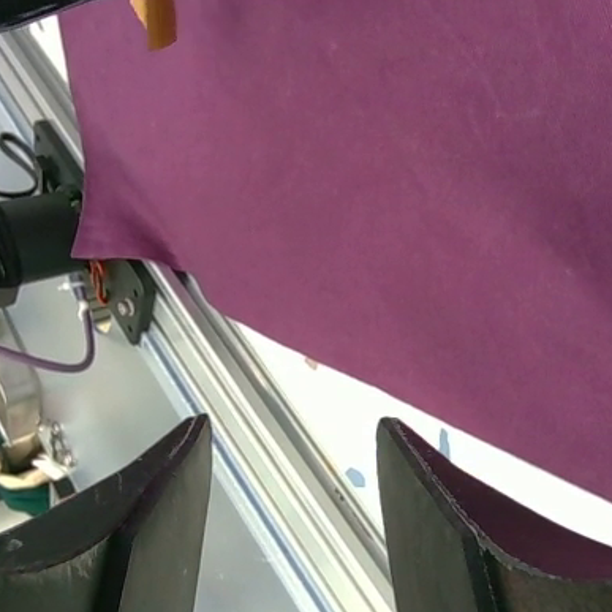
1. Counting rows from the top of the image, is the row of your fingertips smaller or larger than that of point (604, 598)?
smaller
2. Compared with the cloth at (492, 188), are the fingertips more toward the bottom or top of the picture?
bottom
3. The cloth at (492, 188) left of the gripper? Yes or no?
no
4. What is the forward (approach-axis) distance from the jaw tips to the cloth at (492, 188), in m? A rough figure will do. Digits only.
0.08
